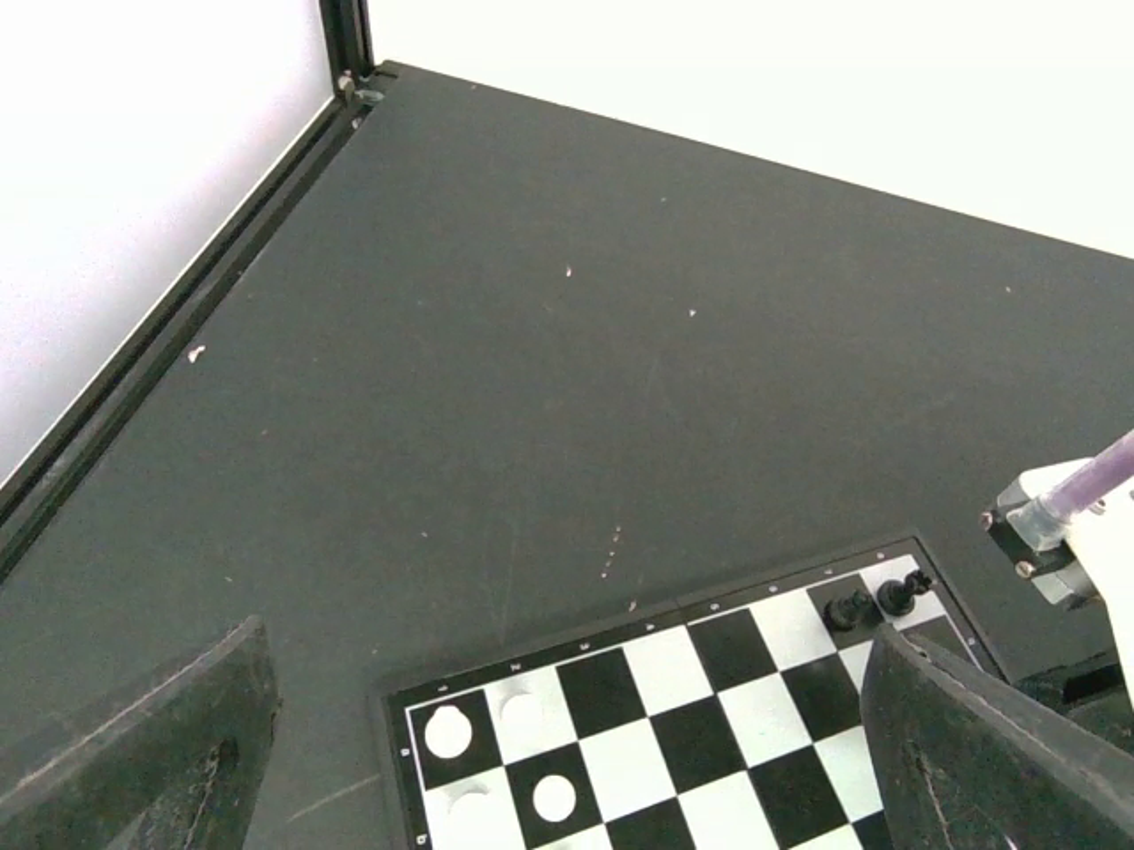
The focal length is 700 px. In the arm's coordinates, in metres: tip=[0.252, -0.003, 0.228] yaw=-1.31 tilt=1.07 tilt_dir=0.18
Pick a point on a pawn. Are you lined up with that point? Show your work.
Pawn: at (895, 594)
Where the gripper would land if lowered straight down: (500, 828)
Gap right in the picture ≈ 0.180 m
Gap up in the picture ≈ 0.100 m
Picture right, in the arm's axes = (cos(yaw), sin(yaw)) = (cos(-1.31), sin(-1.31)) = (0.258, -0.966)
Picture up, in the arm's axes = (-sin(yaw), cos(yaw)) = (0.966, 0.258)
Move = gap right · picture right + gap up · picture up = 0.180 · (0.258, -0.966) + 0.100 · (0.966, 0.258) = (0.143, -0.148) m
New position = tip + move = (0.252, -0.003) + (0.143, -0.148) = (0.395, -0.151) m
Distance to move = √(0.143² + (-0.148)²) = 0.206 m
Lined up (within 0.02 m)? 0.206 ≥ 0.02, so no
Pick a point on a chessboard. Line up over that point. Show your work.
Chessboard: at (695, 725)
Where the gripper would land if lowered straight down: (500, 828)
Gap right in the picture ≈ 0.080 m
Gap up in the picture ≈ 0.041 m
Picture right, in the arm's axes = (cos(yaw), sin(yaw)) = (cos(-1.31), sin(-1.31)) = (0.258, -0.966)
Picture up, in the arm's axes = (-sin(yaw), cos(yaw)) = (0.966, 0.258)
Move = gap right · picture right + gap up · picture up = 0.080 · (0.258, -0.966) + 0.041 · (0.966, 0.258) = (0.060, -0.067) m
New position = tip + move = (0.252, -0.003) + (0.060, -0.067) = (0.312, -0.070) m
Distance to move = √(0.060² + (-0.067)²) = 0.090 m
Lined up before moving (within 0.02 m)? 0.090 ≥ 0.02, so no
